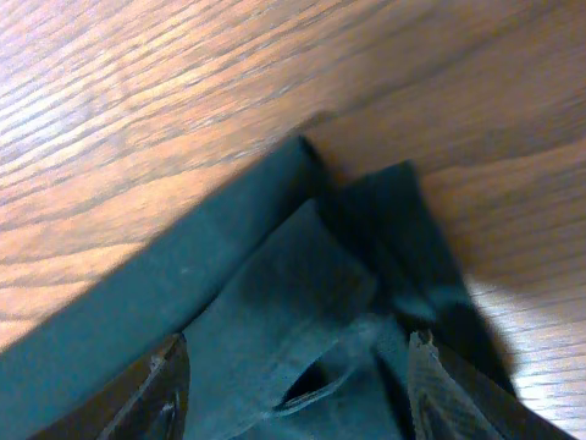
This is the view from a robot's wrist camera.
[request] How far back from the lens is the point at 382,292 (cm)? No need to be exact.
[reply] 13
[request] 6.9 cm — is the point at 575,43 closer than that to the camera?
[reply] no
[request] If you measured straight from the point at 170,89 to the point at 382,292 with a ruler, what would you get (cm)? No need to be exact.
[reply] 12
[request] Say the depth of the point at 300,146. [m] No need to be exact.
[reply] 0.14
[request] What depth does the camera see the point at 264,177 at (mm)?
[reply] 149
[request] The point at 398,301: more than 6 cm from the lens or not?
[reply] yes
